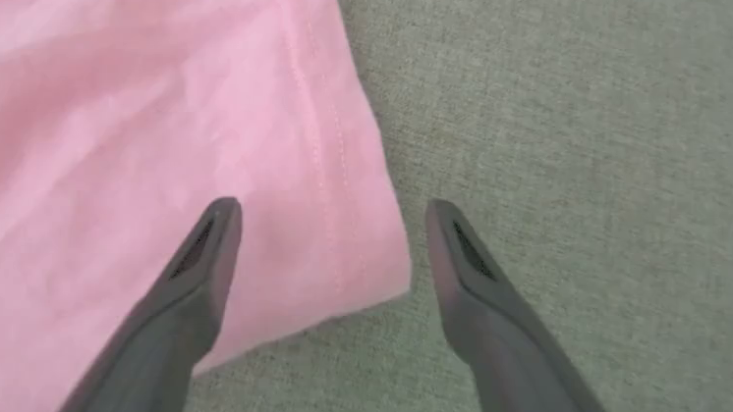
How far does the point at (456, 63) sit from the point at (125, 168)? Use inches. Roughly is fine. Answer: Approximately 4 in.
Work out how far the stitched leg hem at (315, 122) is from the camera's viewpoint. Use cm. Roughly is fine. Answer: Approximately 14 cm.
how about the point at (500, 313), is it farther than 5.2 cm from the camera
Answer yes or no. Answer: Yes.
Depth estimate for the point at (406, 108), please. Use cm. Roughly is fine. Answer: Approximately 15 cm.
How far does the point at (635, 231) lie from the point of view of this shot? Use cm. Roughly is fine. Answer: Approximately 16 cm.
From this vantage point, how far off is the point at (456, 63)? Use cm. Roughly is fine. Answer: Approximately 16 cm.
